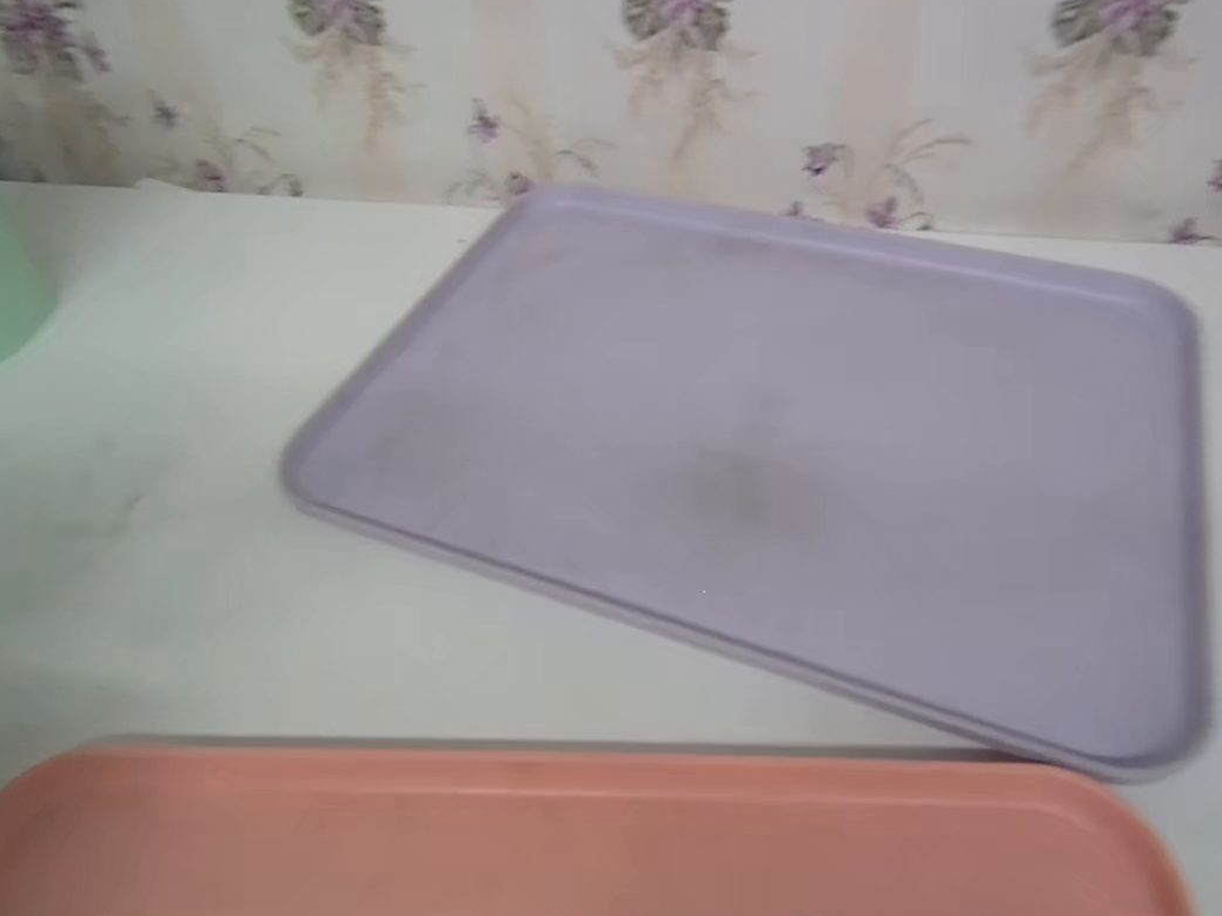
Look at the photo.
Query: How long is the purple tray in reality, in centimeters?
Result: Looks like 38.7 cm.
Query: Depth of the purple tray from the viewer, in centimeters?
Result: 35.7 cm from the camera.
